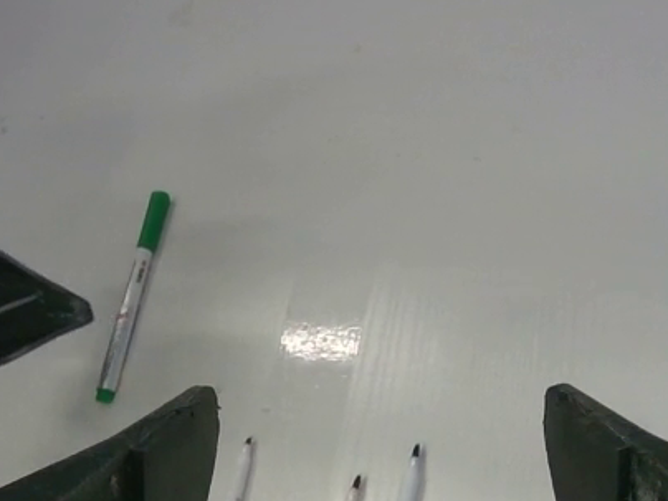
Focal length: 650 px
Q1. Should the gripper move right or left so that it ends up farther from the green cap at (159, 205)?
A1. right

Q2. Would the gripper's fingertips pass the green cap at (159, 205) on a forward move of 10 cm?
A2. No

